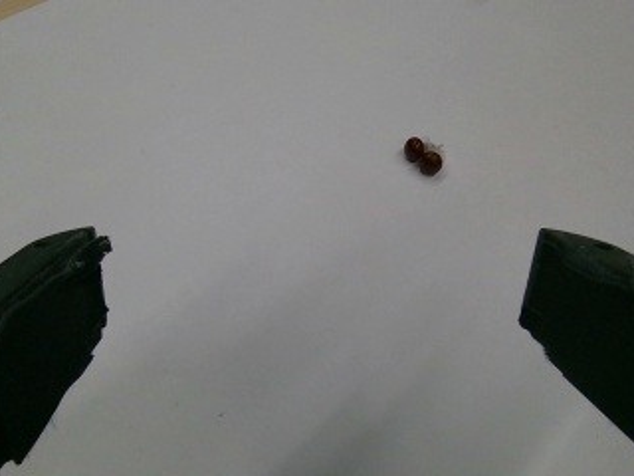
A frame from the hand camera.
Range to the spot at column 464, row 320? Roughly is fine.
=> roughly 17 cm
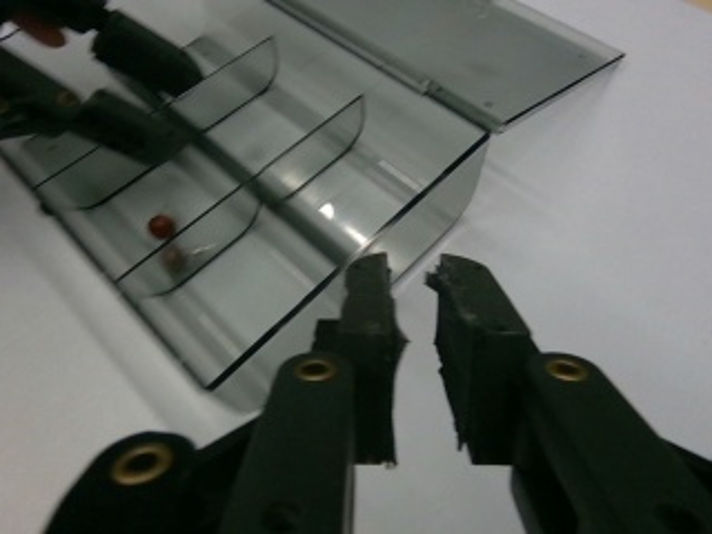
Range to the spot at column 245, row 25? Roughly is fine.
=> roughly 27 cm
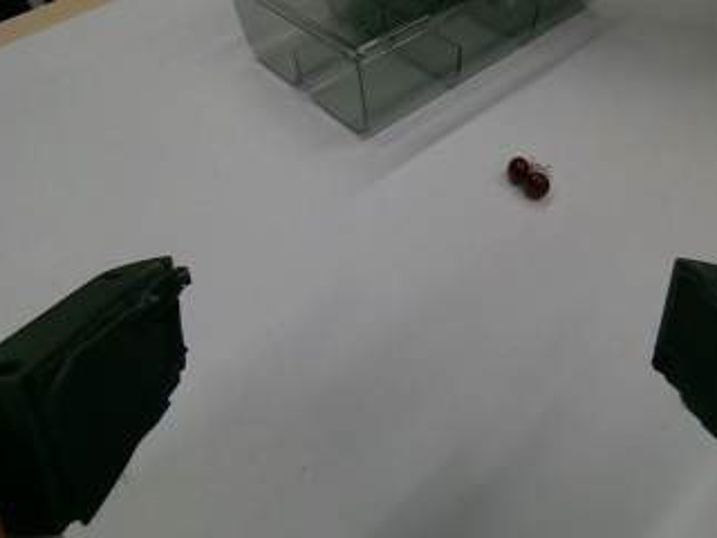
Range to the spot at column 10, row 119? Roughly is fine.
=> roughly 30 cm
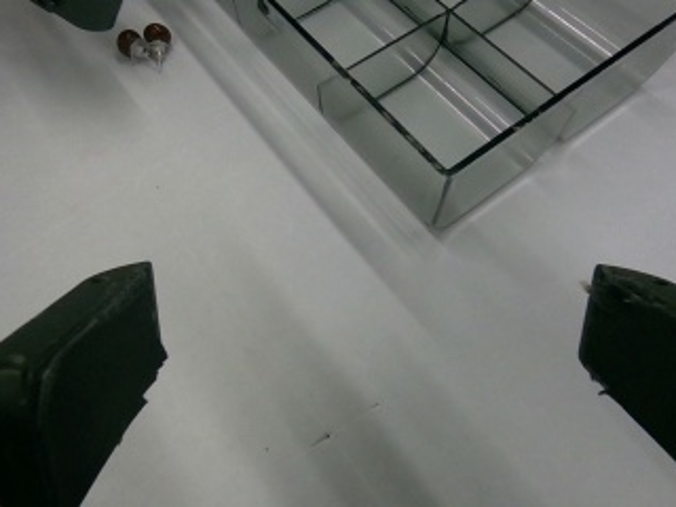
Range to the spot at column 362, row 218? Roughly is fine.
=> roughly 17 cm
